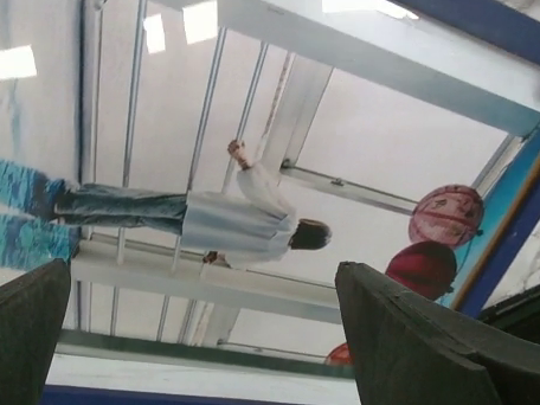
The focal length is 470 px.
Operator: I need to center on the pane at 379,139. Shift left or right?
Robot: Right
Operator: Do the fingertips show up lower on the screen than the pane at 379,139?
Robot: Yes
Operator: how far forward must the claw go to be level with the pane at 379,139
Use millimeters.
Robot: About 145 millimeters
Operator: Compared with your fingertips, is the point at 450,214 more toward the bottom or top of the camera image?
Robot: Top
